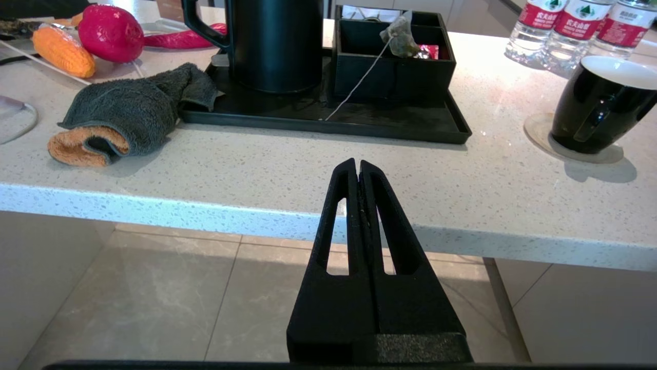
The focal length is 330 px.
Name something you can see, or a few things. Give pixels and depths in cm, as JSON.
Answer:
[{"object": "matte black kettle", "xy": [276, 43], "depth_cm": 42.4}, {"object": "grey-green tea bag", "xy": [401, 38], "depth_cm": 42.8}, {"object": "black cup", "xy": [601, 102], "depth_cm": 36.9}]

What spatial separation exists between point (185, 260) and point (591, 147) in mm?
1259

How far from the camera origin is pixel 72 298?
1.143m

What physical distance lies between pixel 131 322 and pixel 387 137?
1.123m

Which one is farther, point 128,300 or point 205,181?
point 128,300

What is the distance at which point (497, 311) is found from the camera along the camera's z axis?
1180 millimetres

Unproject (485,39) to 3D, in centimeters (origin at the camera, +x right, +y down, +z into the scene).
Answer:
(33.7, -32.4, 71.2)

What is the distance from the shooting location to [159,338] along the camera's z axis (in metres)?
1.065

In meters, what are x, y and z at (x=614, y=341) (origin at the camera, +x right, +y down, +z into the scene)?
(0.646, 0.345, 0.748)

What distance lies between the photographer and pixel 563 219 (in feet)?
1.107

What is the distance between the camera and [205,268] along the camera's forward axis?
1.236m

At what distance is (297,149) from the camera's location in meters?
0.383

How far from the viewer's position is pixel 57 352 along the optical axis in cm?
102.6

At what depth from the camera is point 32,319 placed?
1027 millimetres

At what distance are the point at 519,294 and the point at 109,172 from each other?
1225 millimetres

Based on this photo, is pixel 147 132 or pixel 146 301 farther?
pixel 146 301

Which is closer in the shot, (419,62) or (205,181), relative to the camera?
(205,181)

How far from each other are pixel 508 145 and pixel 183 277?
3.801 feet
